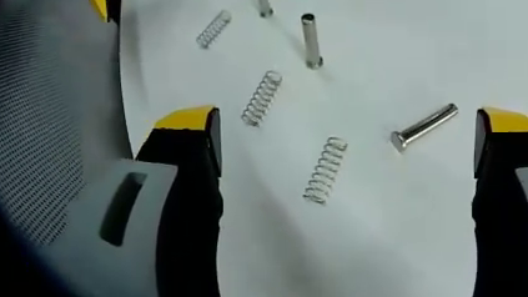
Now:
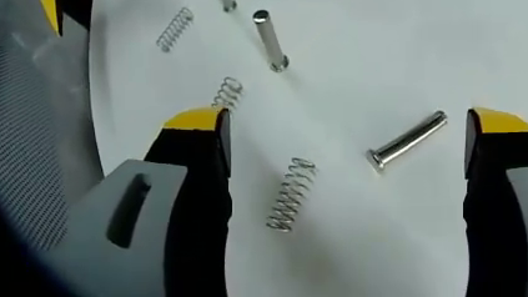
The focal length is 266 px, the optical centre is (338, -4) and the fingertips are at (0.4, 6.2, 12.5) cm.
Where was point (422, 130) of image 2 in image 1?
[439, 116]
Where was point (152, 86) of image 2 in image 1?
[191, 78]
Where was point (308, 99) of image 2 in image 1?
[341, 91]
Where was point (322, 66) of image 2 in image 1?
[352, 65]
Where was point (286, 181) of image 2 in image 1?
[322, 157]
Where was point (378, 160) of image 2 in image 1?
[402, 140]
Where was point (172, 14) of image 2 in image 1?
[212, 15]
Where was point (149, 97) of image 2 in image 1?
[187, 89]
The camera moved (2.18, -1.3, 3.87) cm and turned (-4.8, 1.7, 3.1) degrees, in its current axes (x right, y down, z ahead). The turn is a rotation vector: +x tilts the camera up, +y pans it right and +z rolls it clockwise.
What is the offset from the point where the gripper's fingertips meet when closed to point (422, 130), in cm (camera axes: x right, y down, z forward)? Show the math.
In image 1: (439, 116)
Lens distortion: significant, but it mostly cancels in the depth
Corrected for the turn = (439, 116) rotated by (4.8, -1.7, -3.1) degrees = (432, 84)
Parallax in y = 84 - 130 = -46 px
Pixels from centre = 84 - (-4) = 88 px
Depth = (focal length * move down - pixels from centre * move ahead) / parallax = (266 * (-1.3) - 88 * 3.87) / (-46) = (-345.8 - 340.56) / (-46) = -686.36 / (-46) = 14.9 cm
Right of the camera ~ 5.4 cm
Down from the camera ~ 8.6 cm
From the fingertips = (right, down, depth) - fingertips = (5.4, 8.6, 14.9) - (0.4, 6.2, 12.5) = (5.0, 2.4, 2.4) cm
Between the fingers? no
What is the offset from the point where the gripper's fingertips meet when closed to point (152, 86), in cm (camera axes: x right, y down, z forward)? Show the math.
In image 1: (191, 78)
Lens distortion: too large to triangulate
Depth by eye ~ 19.2 cm
Right of the camera ~ -17.3 cm
Down from the camera ~ 8.4 cm
From the fingertips = (right, down, depth) - fingertips = (-17.3, 8.4, 19.2) - (0.4, 6.2, 12.5) = (-17.7, 2.2, 6.7) cm
Between the fingers? no
